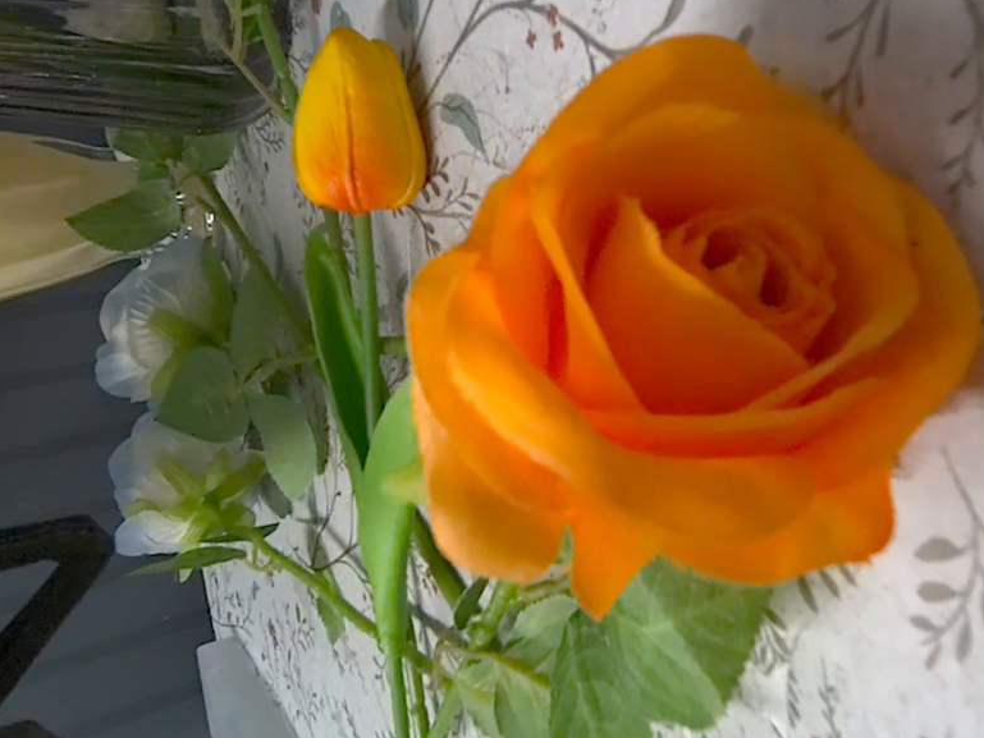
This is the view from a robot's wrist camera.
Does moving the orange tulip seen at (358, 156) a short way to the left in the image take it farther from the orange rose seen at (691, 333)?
yes
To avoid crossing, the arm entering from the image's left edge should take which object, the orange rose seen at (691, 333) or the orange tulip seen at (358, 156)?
the orange tulip
